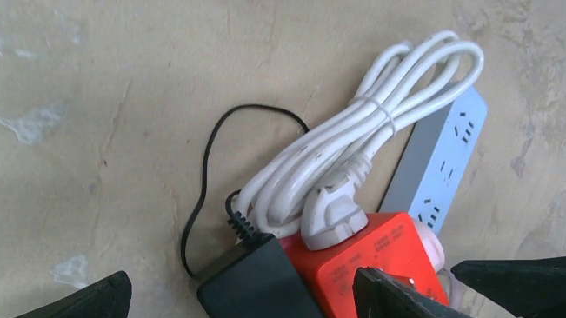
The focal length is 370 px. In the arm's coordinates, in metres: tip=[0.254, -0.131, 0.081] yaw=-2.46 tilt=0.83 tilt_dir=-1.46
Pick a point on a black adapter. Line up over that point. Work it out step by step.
Black adapter: pixel (257, 301)
Where the gripper would land: (229, 262)
Offset right in the picture: about 0.010 m
Offset up in the picture: about -0.018 m
Picture right, in the arm's axes = (cos(yaw), sin(yaw)) = (cos(-2.46), sin(-2.46)) = (-0.777, -0.630)
Picture up, in the arm's axes = (-sin(yaw), cos(yaw)) = (0.630, -0.777)
Move = offset right * picture right + offset up * picture up = 0.010 * (-0.777, -0.630) + (-0.018) * (0.630, -0.777) = (-0.019, 0.008) m
Goal = tip + move = (0.254, -0.131) + (-0.019, 0.008) = (0.235, -0.123) m
Distance to move = sqrt((-0.019)^2 + 0.008^2) = 0.021 m
Lined up before the move (within 0.02 m)? 0.021 >= 0.02, so no
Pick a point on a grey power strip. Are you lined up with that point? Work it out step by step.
Grey power strip: pixel (429, 173)
Where the gripper would land: (229, 262)
Offset right in the picture: about 0.164 m
Offset up in the picture: about 0.032 m
Picture right, in the arm's axes = (cos(yaw), sin(yaw)) = (cos(-2.46), sin(-2.46)) = (-0.777, -0.630)
Picture up, in the arm's axes = (-sin(yaw), cos(yaw)) = (0.630, -0.777)
Move = offset right * picture right + offset up * picture up = 0.164 * (-0.777, -0.630) + 0.032 * (0.630, -0.777) = (-0.107, -0.128) m
Goal = tip + move = (0.254, -0.131) + (-0.107, -0.128) = (0.147, -0.259) m
Distance to move = sqrt((-0.107)^2 + (-0.128)^2) = 0.167 m
Lined up (within 0.02 m)? 0.167 >= 0.02, so no
